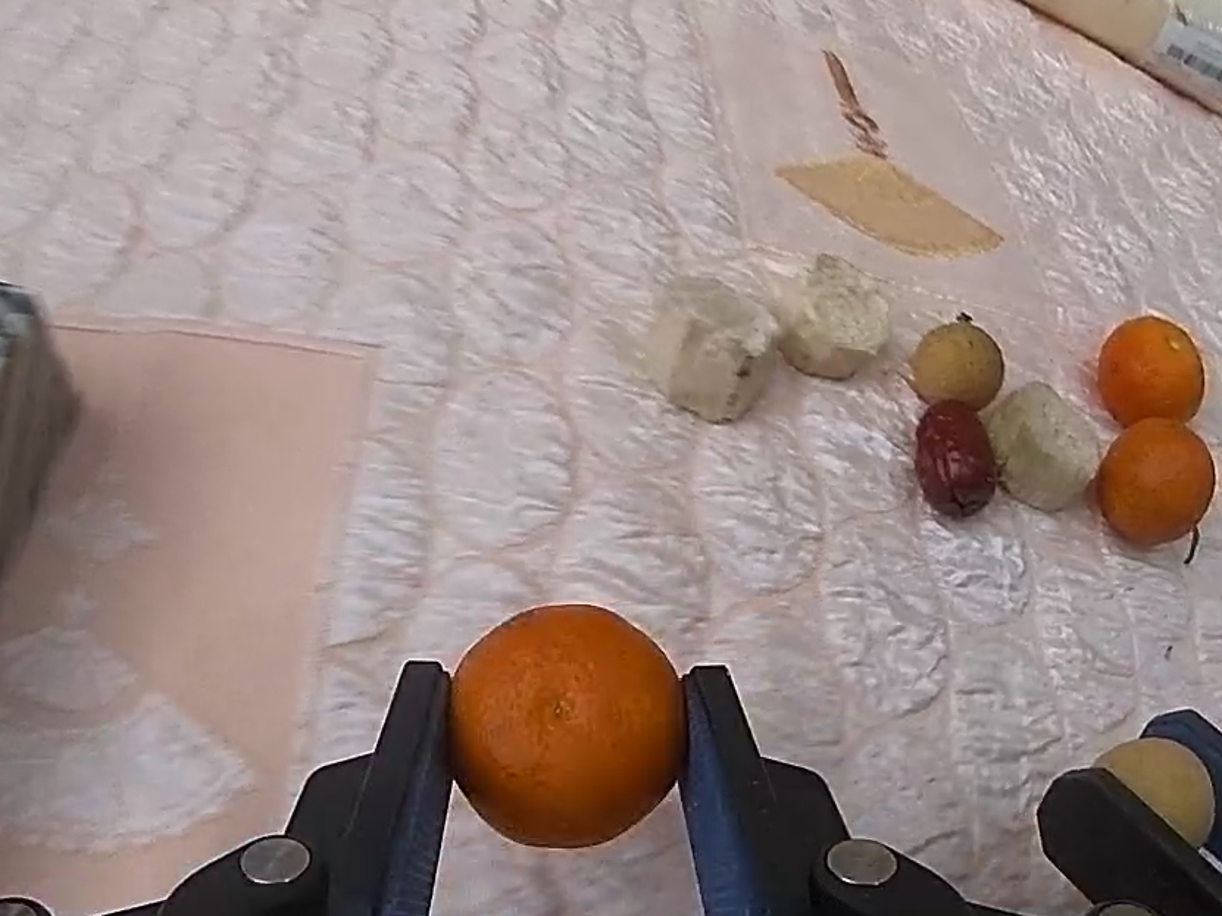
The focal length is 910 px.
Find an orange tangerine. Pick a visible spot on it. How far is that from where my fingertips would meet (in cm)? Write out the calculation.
Where the fingertips would meet: at (558, 715), depth ≈ 13.1 cm
Orange tangerine: at (563, 747), depth ≈ 10.7 cm
Forward = object depth − fingertip depth = 10.7 − 13.1 = -2.4 cm
Right of the fingertips ≈ 0.1 cm
Down from the fingertips ≈ -0.2 cm
Straight-line distance = √(forward² + right² + down²) = √((-2.4)² + 0.1² + (-0.2)²) = 2.4 cm
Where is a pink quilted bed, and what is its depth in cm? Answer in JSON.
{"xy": [353, 106], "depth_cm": 23.8}
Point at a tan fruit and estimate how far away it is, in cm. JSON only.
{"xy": [958, 360], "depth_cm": 20.1}
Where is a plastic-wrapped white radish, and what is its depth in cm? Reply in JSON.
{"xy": [1144, 11], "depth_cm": 32.4}
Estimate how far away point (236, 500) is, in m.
0.172
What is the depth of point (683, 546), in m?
0.182
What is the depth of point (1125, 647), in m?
0.187
